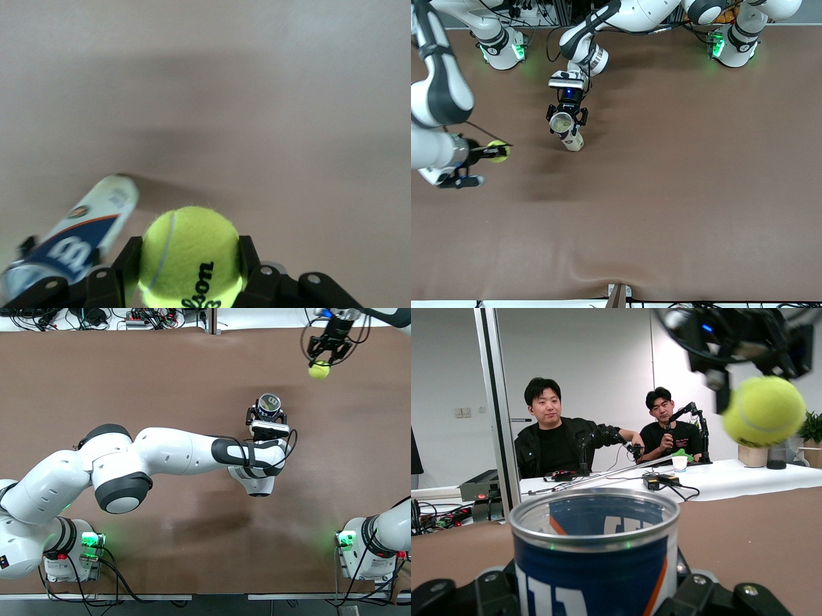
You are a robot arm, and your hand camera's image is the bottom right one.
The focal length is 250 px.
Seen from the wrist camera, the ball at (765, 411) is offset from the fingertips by 0.208 meters to the right.
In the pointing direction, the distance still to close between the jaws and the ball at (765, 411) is 0.180 meters.
